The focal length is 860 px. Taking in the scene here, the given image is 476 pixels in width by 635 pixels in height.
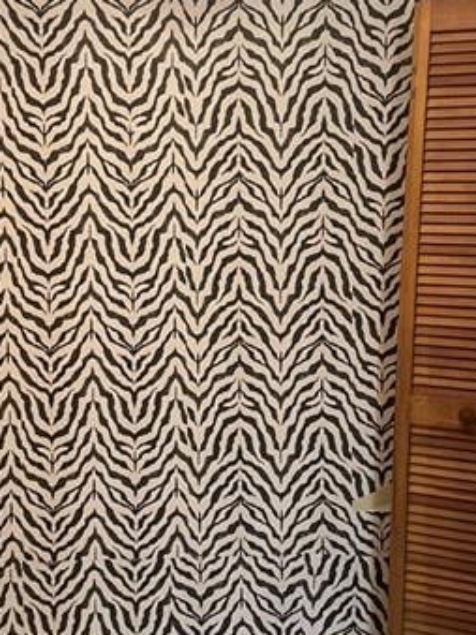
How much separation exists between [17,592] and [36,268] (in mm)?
1082

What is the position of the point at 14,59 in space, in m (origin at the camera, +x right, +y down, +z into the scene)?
(-0.70, -0.80, 2.62)

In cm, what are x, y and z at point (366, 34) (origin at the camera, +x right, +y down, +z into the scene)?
(40, -89, 274)

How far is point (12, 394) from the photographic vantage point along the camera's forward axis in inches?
107

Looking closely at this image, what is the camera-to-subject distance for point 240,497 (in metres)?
2.86

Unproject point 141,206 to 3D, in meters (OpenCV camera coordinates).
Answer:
(-0.31, -0.35, 2.71)

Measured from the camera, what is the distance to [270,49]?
2712 mm

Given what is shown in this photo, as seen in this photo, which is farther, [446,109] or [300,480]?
[300,480]

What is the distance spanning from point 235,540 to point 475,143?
4.81 feet

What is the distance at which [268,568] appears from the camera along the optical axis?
2894mm

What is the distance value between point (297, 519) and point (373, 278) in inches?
33.2

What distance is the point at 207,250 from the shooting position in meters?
2.75

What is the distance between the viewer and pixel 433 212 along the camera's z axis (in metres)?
2.48

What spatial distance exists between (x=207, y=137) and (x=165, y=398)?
849 millimetres

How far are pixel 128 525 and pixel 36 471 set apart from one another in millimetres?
354

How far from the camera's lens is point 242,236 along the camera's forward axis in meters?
2.76

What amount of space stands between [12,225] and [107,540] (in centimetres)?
108

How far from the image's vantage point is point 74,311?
2720 mm

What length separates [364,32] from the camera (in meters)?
2.74
